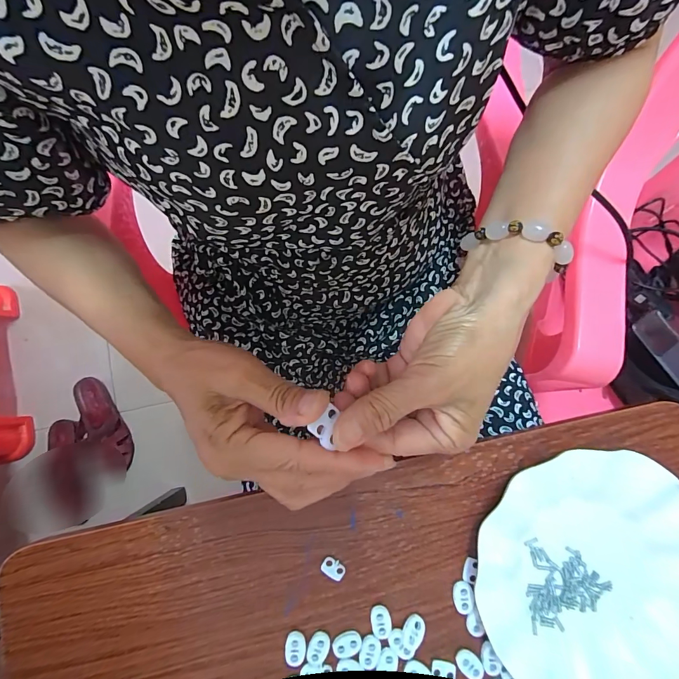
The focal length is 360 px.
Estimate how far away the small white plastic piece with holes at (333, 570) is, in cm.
28.8
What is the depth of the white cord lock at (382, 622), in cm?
28.1
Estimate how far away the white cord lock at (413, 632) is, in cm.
27.9
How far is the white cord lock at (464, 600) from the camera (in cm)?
28.4
